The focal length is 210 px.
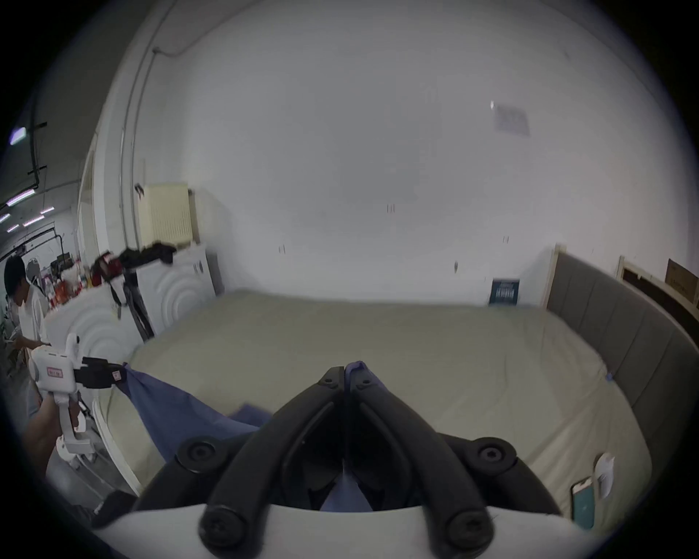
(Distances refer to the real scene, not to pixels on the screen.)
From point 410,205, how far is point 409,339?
0.618 meters

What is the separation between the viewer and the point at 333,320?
902 mm

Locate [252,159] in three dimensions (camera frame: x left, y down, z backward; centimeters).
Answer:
(59.8, -73.9, -103.9)

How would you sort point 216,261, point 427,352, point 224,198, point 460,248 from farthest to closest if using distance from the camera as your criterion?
point 216,261, point 224,198, point 460,248, point 427,352

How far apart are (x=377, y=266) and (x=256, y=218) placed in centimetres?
79.4

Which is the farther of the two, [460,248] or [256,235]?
[256,235]

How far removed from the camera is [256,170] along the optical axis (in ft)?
3.469

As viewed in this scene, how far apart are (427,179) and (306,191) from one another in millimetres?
623

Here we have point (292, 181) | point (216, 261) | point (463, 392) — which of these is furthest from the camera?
point (216, 261)

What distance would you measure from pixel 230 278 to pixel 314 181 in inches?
37.25

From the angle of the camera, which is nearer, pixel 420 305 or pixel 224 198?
pixel 420 305

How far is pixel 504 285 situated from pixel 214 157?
2.010 m

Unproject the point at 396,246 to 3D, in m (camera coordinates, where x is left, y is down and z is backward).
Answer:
(-0.233, -0.166, -1.010)

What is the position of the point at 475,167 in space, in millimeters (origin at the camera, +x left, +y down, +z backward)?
(-605, -542, -778)

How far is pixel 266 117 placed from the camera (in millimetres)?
922

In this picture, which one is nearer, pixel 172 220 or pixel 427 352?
pixel 427 352

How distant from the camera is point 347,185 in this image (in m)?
0.971

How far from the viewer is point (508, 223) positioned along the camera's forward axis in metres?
0.817

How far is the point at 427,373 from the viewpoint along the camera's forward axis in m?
0.559

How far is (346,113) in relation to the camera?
83.5 cm

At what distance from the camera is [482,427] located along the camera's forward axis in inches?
13.60

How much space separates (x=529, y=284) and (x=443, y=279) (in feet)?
1.740

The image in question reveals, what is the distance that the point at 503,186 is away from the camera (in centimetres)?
76.6
